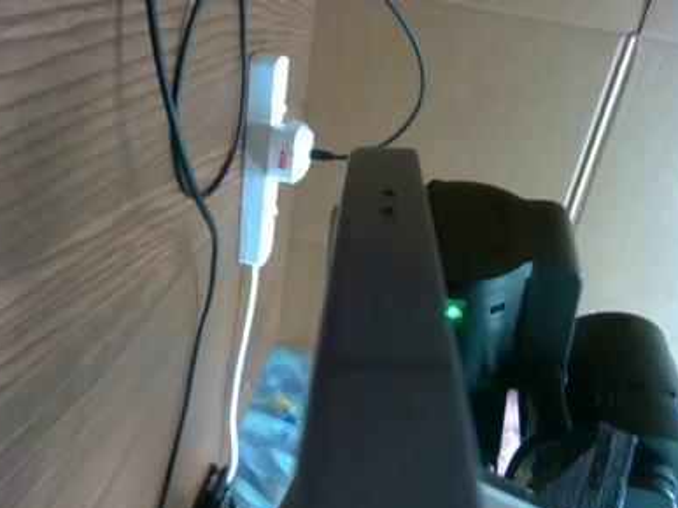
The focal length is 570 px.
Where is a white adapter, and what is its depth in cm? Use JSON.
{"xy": [275, 141], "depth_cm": 52.1}
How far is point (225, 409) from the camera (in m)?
0.657
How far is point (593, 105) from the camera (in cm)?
82.4
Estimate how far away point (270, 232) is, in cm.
60.9
